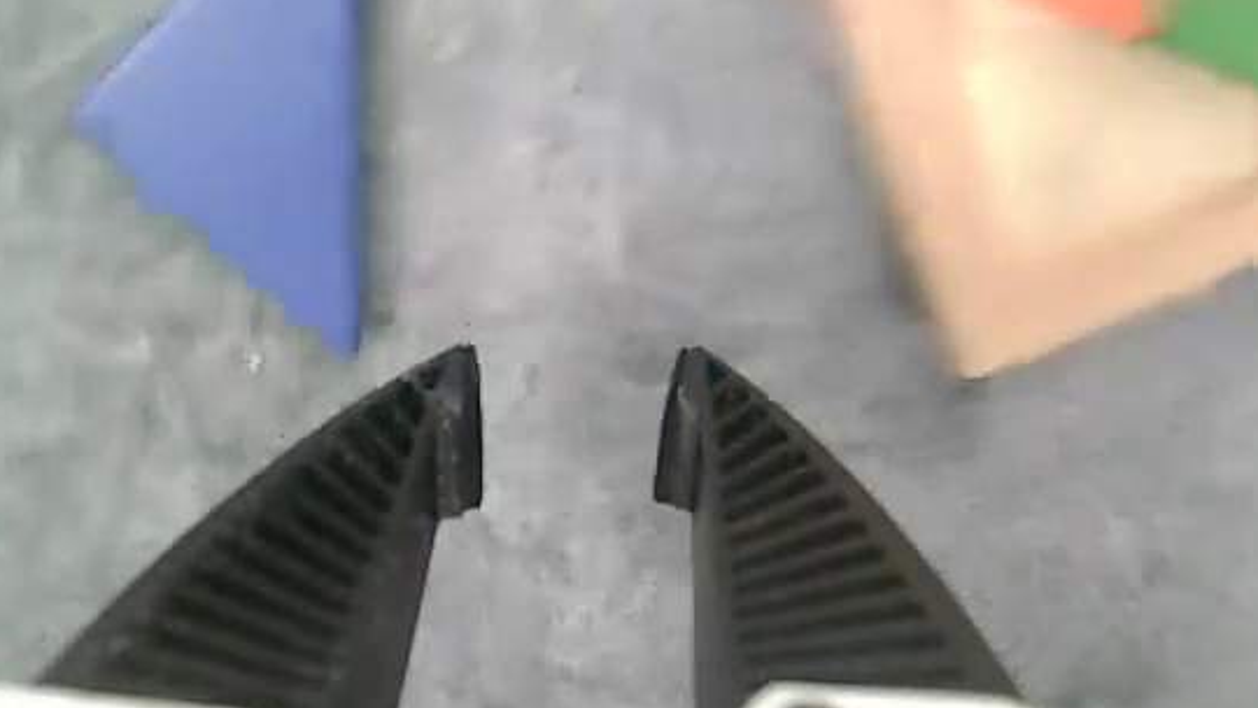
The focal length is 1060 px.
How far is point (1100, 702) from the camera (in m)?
0.19
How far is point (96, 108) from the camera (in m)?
0.14
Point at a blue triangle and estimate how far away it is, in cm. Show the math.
Pixel: (231, 110)
Endpoints: (89, 91), (362, 94)
Apparent span = √((362 − 89)² + (94 − 91)²) = 273 px
Real span ≈ 3.6 cm
Depth = focal length × real span / apparent span = 1060 × 3.6 / 273 = 14.0 cm
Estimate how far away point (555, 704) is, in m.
0.18
